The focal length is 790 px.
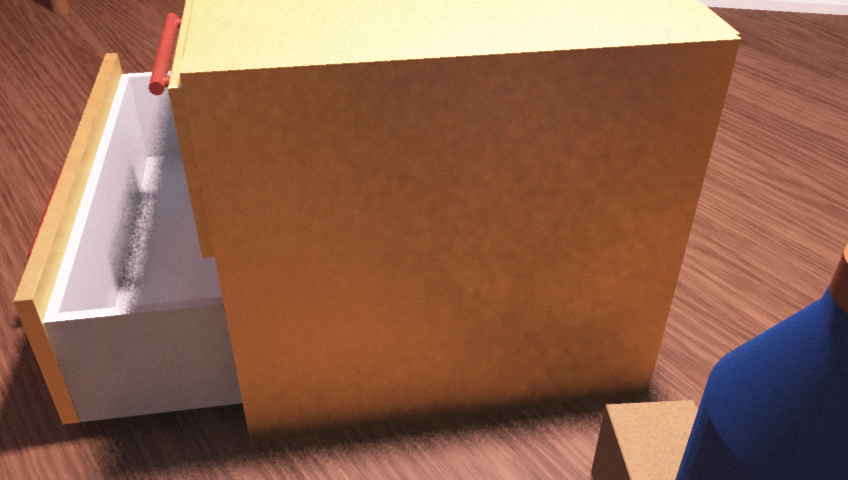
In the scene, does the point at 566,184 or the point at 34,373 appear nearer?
the point at 566,184

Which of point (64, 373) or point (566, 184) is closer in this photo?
point (566, 184)

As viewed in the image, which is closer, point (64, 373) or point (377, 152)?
point (377, 152)

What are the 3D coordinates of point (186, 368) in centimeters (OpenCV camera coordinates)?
(-17.1, 9.3, 57.0)

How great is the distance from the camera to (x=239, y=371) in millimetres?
545

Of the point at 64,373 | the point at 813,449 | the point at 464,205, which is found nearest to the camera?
the point at 813,449

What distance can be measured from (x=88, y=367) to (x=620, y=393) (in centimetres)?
39.9

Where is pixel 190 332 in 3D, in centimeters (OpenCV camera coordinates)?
(-16.3, 6.4, 55.0)

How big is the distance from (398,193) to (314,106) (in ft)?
0.253

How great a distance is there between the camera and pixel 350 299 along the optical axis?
20.57 inches

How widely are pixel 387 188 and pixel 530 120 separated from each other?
0.307 ft

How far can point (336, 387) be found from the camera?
1.871ft

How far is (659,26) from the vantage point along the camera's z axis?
1.537ft

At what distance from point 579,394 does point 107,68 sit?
0.549 m

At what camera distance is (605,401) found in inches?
24.63

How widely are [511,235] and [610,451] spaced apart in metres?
0.159

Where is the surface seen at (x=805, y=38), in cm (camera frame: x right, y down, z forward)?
(58.5, -30.9, 121.1)

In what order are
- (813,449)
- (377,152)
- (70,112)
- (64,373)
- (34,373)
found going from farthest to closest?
(70,112) → (34,373) → (64,373) → (377,152) → (813,449)

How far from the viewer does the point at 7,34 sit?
1.197m

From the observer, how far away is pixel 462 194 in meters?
0.487

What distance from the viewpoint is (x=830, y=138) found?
3.165 ft

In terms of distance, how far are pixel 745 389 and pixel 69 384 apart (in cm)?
45.7

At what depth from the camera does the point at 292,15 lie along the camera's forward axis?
477 mm
